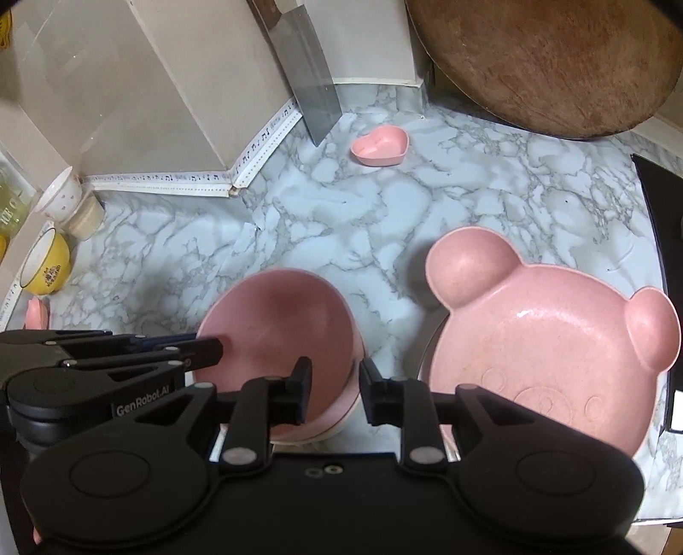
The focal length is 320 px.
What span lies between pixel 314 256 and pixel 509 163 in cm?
26.8

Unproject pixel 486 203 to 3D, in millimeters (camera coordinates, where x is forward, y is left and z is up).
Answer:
(310, -165, 95)

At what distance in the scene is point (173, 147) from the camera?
30.2cm

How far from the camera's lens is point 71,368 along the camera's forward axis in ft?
0.32

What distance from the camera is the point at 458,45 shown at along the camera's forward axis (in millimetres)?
279

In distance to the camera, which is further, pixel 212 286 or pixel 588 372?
pixel 212 286

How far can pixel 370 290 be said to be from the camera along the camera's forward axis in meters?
0.29

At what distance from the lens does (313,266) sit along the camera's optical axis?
0.32m

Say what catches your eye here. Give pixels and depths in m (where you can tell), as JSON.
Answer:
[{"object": "yellow bowl", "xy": [45, 267]}, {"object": "counter", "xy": [441, 188], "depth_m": 0.332}, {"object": "cleaver", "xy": [307, 73], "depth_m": 0.345}, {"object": "pink bear-shaped plate", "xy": [542, 350], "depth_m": 0.202}]

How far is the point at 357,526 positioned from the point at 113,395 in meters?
0.10

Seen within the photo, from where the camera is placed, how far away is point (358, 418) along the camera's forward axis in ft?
0.79

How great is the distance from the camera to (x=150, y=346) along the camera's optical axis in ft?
0.53

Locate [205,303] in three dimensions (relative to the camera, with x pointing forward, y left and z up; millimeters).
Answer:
(328, 141, -15)

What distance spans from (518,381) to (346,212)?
24.3 centimetres

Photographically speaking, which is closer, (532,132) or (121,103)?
(121,103)

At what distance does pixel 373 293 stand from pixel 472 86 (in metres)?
0.31

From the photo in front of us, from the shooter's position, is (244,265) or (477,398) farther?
(244,265)

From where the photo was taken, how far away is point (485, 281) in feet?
0.73
